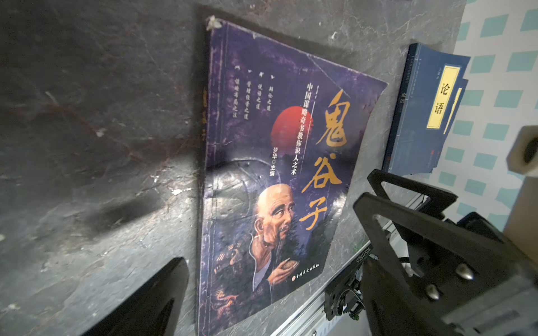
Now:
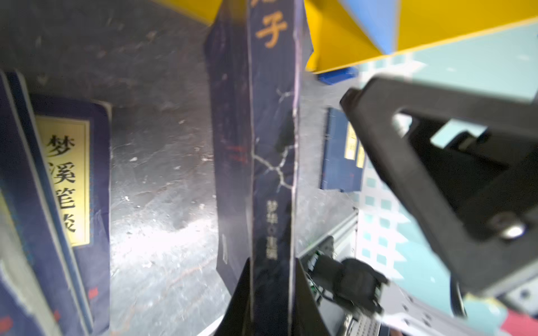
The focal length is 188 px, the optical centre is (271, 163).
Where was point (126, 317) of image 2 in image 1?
out of view
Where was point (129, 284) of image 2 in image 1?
out of view
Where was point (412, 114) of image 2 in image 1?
moved
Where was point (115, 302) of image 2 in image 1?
out of view
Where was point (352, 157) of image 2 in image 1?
[437, 125]
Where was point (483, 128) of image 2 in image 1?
moved
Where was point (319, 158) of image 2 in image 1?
[385, 134]
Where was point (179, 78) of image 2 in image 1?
[55, 18]
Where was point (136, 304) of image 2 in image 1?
out of view
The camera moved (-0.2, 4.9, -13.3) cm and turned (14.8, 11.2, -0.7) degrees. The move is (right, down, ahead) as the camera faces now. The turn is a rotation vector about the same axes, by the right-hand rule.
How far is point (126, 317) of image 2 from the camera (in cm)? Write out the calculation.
Match in image 1: out of view, so can't triangulate
Depth ≈ 18.4 cm
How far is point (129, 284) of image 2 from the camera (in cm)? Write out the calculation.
Match in image 1: out of view, so can't triangulate
Depth ≈ 18.3 cm
